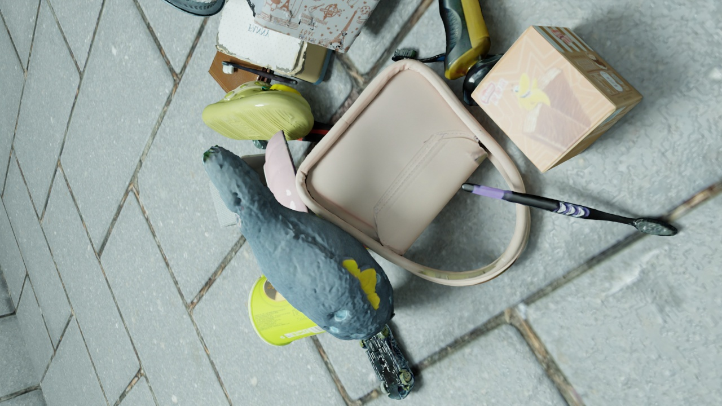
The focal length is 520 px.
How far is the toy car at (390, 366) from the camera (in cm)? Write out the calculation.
Edges: (376, 335), (404, 398)
Actual span across the line of sight ≈ 9.2 cm
Apparent span = √((404 - 376)² + (398 - 335)²) = 69 px
Depth = focal length · actual span / apparent span = 520 · 9.2 / 69 = 69.3 cm
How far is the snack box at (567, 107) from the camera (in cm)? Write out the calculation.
Edges: (510, 47), (596, 139)
Actual span across the line of sight ≈ 11.0 cm
Apparent span = √((596 - 510)² + (139 - 47)²) = 126 px
Depth = focal length · actual span / apparent span = 520 · 11.0 / 126 = 45.4 cm
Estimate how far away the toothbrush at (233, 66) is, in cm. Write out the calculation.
Edges: (222, 69), (297, 81)
Actual span across the line of sight ≈ 11.0 cm
Apparent span = √((297 - 222)² + (81 - 69)²) = 76 px
Depth = focal length · actual span / apparent span = 520 · 11.0 / 76 = 75.3 cm
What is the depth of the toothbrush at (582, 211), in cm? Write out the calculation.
Edges: (463, 189), (677, 230)
Actual span across the line of sight ≈ 20.0 cm
Apparent span = √((677 - 463)² + (230 - 189)²) = 218 px
Depth = focal length · actual span / apparent span = 520 · 20.0 / 218 = 47.7 cm
